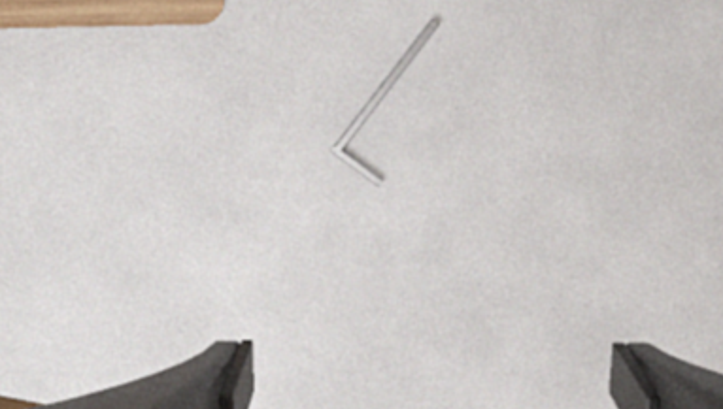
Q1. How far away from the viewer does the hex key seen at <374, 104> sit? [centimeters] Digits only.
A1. 45.3

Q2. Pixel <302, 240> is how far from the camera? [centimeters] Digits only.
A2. 47.9

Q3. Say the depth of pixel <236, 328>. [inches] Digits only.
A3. 19.5

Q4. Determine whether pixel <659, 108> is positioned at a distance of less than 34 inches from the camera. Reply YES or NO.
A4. YES

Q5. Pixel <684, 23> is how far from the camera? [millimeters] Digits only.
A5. 441

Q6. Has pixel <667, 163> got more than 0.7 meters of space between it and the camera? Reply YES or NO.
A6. NO

